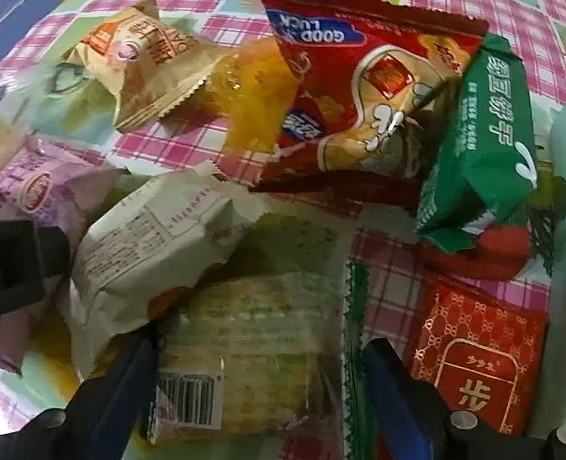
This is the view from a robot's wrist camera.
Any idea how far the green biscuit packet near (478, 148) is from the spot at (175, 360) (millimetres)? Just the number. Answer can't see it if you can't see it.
108
